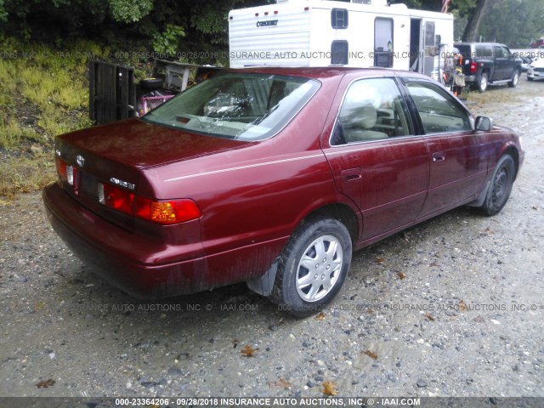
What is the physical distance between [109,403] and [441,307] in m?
2.36

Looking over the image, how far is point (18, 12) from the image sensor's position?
378 inches

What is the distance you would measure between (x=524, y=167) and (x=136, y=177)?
696cm

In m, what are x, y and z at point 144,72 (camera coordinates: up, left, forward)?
(3.04, 2.96, 11.48)

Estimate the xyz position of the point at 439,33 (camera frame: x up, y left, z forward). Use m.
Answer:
(4.57, -4.50, 13.29)

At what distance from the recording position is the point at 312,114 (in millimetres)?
3279

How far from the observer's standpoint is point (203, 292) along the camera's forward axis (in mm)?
3707

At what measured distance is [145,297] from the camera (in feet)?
8.93

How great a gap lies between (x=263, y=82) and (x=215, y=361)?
77.2 inches

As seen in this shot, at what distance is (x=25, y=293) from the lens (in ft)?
12.1

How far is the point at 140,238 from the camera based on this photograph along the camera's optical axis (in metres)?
2.70

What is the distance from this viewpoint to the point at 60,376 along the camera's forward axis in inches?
111

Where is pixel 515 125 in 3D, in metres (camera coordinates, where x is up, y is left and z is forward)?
(1.86, -5.78, 11.76)

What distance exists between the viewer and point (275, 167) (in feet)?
9.78

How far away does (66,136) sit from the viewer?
3455 mm

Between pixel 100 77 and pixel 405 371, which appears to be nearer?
pixel 405 371

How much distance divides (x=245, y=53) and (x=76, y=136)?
8.15m

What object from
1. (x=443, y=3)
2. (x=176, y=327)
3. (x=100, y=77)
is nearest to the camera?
(x=176, y=327)

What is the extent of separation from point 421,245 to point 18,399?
11.6 feet

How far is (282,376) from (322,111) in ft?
5.61

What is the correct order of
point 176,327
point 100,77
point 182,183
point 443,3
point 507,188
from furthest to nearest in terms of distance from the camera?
point 443,3 → point 100,77 → point 507,188 → point 176,327 → point 182,183

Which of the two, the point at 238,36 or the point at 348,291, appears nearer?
the point at 348,291

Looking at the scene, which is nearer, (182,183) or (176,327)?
(182,183)
